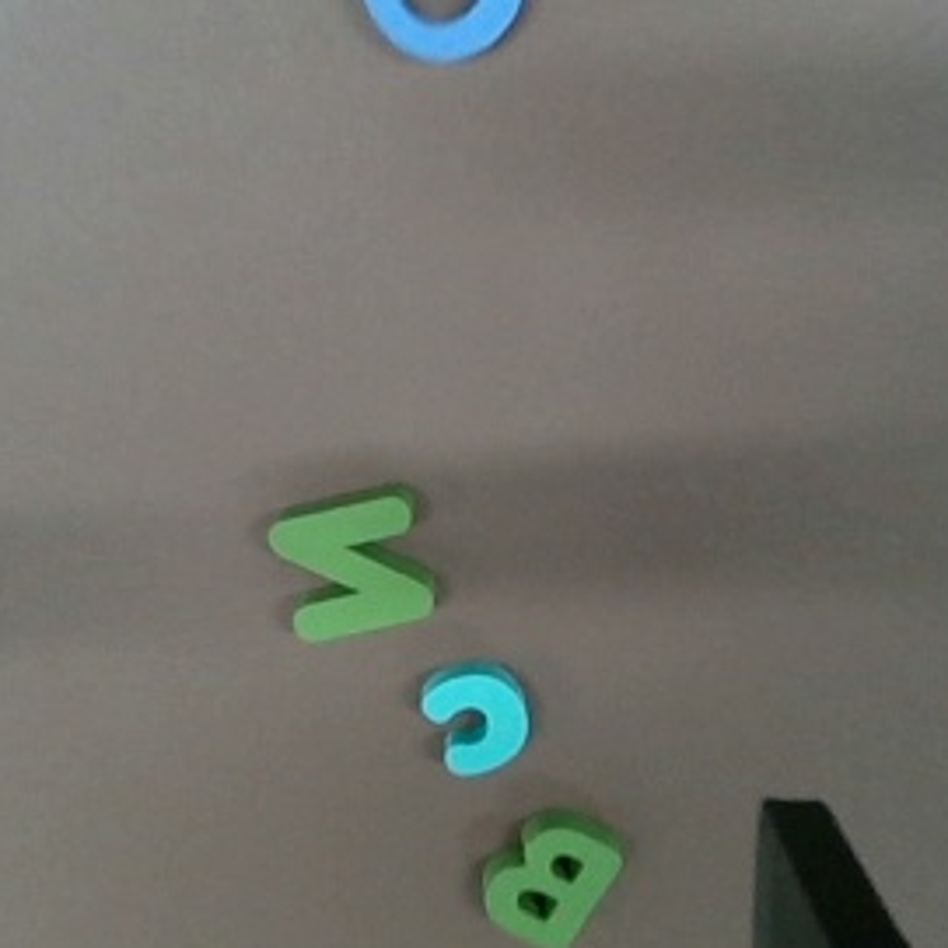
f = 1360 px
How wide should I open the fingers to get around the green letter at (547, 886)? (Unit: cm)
~2.5 centimetres
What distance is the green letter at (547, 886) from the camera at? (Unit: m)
~0.325 metres
